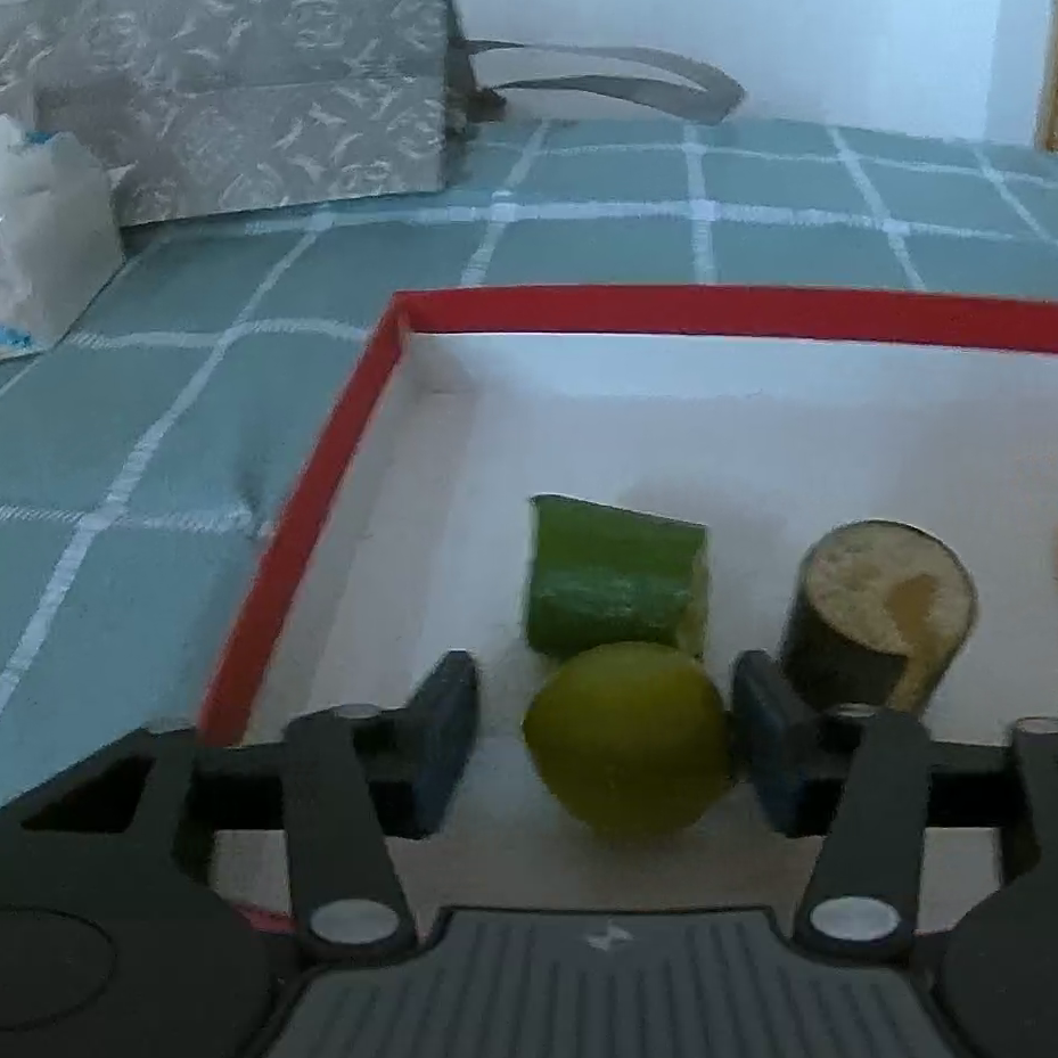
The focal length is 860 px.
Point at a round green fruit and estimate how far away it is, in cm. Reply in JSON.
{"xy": [628, 740], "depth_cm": 12.7}
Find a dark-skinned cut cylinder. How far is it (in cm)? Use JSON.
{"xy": [884, 609], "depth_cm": 14.9}
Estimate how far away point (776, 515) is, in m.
0.22
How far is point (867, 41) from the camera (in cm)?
62.1
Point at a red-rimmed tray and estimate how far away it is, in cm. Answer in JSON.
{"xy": [297, 530], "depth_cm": 17.9}
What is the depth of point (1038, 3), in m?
0.53
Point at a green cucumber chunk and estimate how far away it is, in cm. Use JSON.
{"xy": [616, 581], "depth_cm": 15.8}
